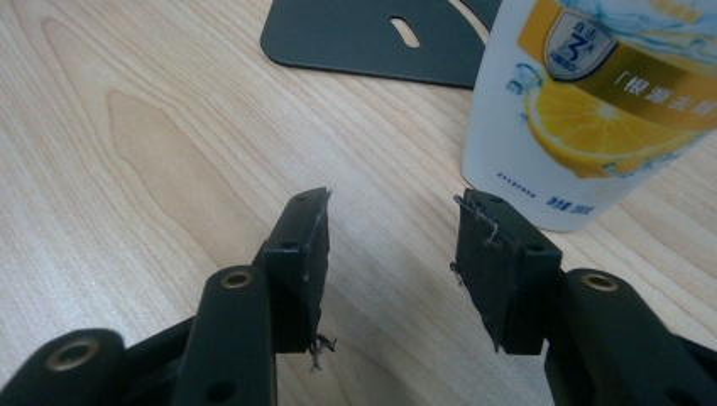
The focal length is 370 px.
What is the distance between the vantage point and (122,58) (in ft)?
0.508

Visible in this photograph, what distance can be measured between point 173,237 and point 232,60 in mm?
87

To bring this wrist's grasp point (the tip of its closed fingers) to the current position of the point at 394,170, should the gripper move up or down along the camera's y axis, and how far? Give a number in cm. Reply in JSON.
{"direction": "up", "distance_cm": 1.9}

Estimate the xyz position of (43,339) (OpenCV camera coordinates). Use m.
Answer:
(-0.085, 0.037, 0.099)

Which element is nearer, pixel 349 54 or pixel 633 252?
pixel 633 252

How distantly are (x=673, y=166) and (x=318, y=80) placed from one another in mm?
155

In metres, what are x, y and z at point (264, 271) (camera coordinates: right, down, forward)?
(-0.018, 0.013, 0.070)

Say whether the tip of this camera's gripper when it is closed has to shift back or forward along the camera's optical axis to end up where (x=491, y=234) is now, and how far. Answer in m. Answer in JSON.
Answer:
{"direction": "back", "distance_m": 0.032}

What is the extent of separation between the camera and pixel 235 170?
132 mm

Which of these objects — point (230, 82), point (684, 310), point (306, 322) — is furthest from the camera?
point (230, 82)

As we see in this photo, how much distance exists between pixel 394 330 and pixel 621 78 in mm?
85

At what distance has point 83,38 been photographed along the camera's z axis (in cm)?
15.9

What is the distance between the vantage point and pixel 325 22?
17.8cm

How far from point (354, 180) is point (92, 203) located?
88 millimetres

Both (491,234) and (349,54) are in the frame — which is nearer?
(491,234)

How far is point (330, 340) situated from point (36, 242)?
9.5 centimetres

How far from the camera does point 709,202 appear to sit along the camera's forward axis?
145 mm

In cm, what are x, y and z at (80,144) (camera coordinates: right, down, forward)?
(-10.0, -2.1, 13.1)

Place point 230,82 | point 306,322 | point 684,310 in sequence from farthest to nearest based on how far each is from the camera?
point 230,82 → point 684,310 → point 306,322

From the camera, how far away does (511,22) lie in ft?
0.299

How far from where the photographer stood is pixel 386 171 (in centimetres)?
13.8

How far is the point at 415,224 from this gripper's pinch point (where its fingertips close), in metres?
0.019

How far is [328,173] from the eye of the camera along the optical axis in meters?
0.135

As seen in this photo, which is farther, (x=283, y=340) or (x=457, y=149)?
(x=457, y=149)

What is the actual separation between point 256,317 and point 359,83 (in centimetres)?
12.6

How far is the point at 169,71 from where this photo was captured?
15.4cm

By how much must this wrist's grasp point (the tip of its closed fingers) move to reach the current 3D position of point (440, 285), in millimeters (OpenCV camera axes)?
(18, 20, 5)
